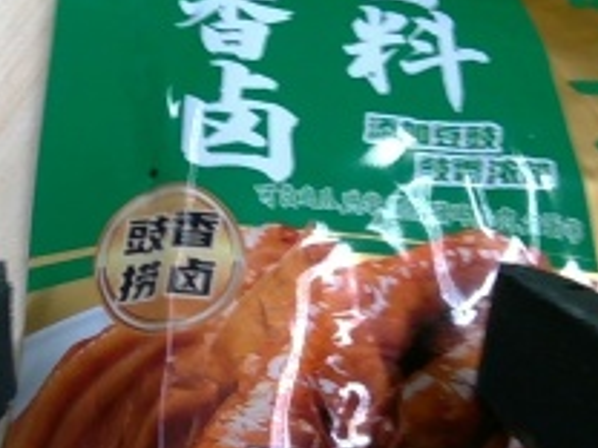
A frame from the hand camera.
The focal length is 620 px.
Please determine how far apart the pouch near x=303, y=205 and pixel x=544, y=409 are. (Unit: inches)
1.8 in

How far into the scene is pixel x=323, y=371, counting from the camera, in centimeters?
9.3 cm

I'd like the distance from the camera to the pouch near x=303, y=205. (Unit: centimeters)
10.6 cm

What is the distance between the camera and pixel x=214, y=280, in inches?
3.9 in

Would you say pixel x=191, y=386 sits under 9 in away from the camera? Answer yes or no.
Yes

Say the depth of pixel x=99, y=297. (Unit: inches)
3.9 in

